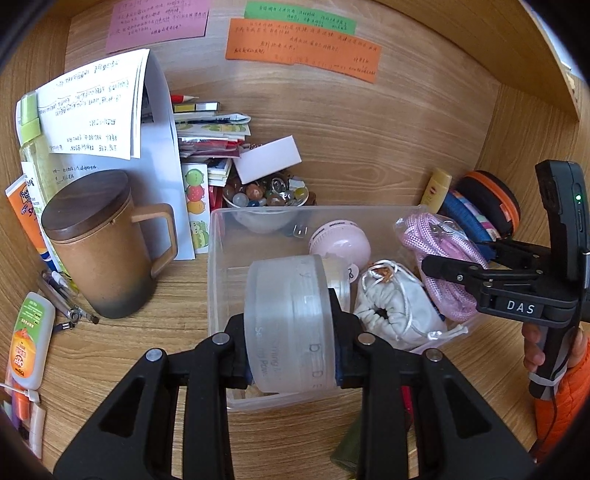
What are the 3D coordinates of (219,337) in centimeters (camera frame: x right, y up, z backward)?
(-2.9, -3.9, -8.0)

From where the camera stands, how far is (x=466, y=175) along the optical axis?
1.206 ft

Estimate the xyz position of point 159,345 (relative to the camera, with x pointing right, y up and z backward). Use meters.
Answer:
(-0.119, -0.093, -0.157)

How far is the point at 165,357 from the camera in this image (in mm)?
65

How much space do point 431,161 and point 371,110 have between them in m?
0.171

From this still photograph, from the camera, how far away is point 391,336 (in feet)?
0.490

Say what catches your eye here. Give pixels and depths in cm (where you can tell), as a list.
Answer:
- clear rectangular plastic bin (217, 280)
- white drawstring cloth pouch (394, 309): 15.6 cm
- smooth pink rounded case (341, 246): 20.6 cm

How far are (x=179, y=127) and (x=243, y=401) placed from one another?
220 mm

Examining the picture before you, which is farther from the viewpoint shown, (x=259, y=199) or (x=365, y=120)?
(x=365, y=120)

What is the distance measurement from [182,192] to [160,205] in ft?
0.100

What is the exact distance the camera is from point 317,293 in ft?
0.289

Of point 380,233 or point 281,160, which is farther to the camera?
point 380,233

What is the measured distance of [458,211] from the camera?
334 mm

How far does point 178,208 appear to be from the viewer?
196mm

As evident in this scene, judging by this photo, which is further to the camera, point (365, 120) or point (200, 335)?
point (365, 120)

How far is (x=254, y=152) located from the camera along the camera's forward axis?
232 millimetres

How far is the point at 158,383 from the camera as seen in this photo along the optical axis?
0.052 metres

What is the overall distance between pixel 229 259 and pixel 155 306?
9.4 cm
